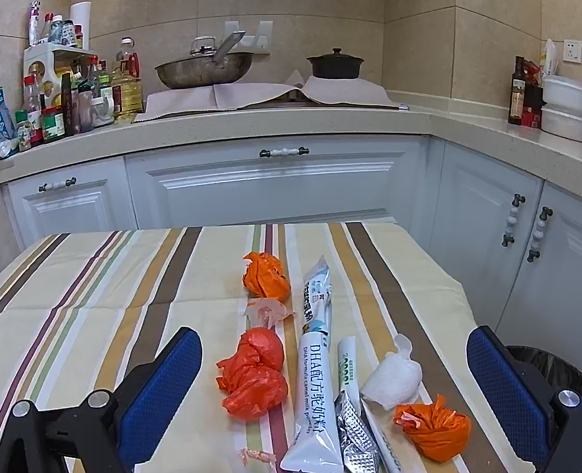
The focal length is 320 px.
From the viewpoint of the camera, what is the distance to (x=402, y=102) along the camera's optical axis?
1.114 m

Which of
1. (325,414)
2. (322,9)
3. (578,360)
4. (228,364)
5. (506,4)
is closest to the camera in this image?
(325,414)

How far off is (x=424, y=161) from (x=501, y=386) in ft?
2.891

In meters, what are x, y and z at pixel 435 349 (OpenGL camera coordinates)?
(0.144, -0.116, -0.291)

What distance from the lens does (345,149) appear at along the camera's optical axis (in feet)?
2.600

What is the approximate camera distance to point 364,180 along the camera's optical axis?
0.841 m

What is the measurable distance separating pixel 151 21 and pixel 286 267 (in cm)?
117.7

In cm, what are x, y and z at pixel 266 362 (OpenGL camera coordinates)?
(-2.3, -10.6, -26.0)

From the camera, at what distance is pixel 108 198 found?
0.712 meters

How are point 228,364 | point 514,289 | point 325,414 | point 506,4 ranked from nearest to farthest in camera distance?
point 325,414 → point 228,364 → point 514,289 → point 506,4

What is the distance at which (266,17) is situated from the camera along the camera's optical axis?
1.068m

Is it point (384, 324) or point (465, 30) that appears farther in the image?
point (465, 30)

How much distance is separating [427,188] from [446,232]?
0.469 ft

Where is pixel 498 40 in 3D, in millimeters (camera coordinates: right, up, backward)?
(669, 674, -773)

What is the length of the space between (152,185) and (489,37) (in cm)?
111.1

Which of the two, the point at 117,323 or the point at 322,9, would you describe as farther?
the point at 322,9

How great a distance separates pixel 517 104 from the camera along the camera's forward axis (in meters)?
0.780

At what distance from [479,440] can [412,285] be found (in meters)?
0.228

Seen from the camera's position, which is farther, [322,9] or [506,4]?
[322,9]

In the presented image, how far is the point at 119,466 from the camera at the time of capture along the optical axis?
0.156ft

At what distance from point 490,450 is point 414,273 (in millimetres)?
270

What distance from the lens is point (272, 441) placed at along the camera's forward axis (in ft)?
0.716

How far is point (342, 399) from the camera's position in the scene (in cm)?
22.3
